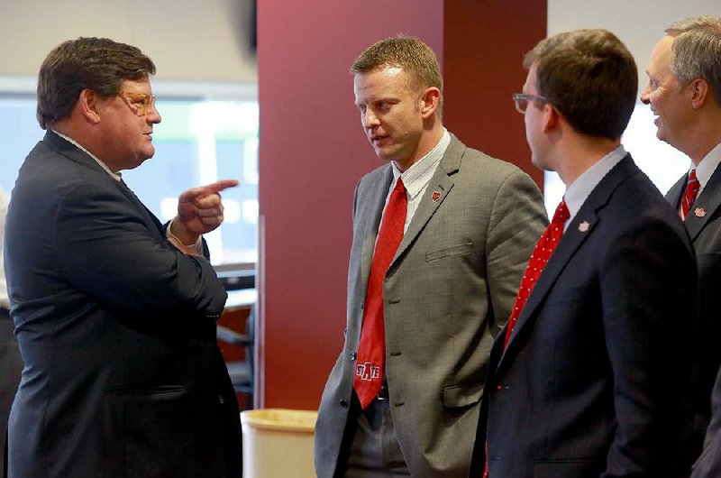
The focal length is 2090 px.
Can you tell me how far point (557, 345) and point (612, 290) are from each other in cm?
21

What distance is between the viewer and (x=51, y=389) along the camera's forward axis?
4668 mm

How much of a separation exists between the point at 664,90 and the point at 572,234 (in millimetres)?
985

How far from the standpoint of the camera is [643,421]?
10.1ft

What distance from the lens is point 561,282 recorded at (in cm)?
334

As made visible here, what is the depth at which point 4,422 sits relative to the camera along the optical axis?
7203 mm

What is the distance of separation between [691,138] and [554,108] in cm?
88

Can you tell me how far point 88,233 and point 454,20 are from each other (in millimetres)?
2272

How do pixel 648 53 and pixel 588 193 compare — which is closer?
pixel 588 193

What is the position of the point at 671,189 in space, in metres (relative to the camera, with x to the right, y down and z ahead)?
(0.70, -0.11, 4.68)

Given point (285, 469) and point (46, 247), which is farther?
point (285, 469)

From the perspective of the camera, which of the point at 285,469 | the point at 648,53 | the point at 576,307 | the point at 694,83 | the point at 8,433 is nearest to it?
the point at 576,307

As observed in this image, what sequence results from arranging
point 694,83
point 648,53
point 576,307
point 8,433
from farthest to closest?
point 648,53 > point 8,433 > point 694,83 > point 576,307

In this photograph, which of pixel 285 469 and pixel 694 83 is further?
pixel 285 469

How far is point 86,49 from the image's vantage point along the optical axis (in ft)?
16.1

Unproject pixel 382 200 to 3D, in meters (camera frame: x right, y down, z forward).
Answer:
(0.05, -0.09, 5.05)

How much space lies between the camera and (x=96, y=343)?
184 inches

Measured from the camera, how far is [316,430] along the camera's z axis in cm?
500

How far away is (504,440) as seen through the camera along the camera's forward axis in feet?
11.6

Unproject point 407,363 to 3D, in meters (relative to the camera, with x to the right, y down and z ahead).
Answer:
(0.10, 0.27, 4.62)

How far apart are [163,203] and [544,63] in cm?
1246

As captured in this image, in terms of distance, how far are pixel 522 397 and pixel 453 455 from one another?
1.10 m

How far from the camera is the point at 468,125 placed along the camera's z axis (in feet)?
21.9
